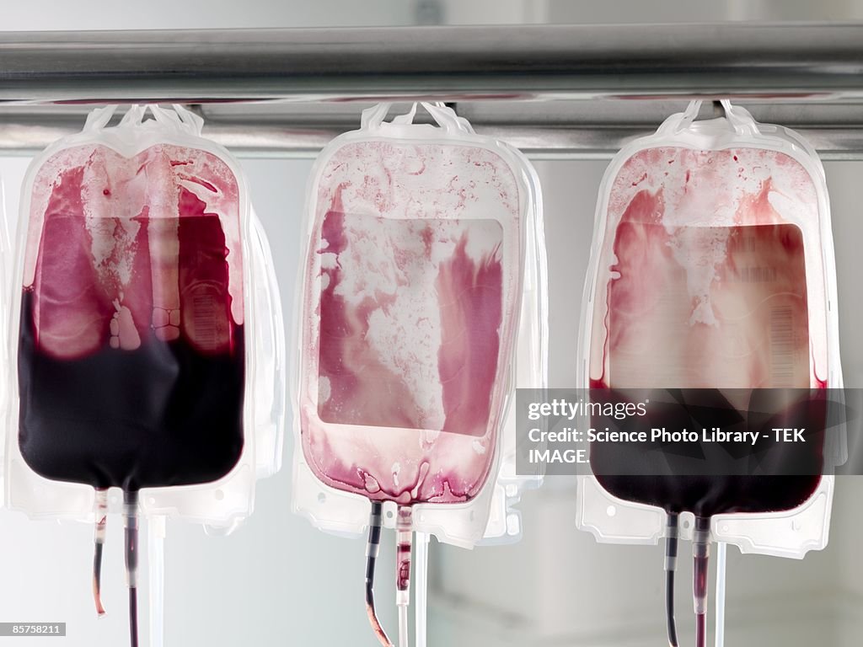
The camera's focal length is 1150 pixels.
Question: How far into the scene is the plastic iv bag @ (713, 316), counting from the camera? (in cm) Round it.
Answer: around 56 cm

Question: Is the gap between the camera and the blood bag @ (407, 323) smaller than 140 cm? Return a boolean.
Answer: true

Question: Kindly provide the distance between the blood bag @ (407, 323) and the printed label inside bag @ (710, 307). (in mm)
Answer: around 149 mm

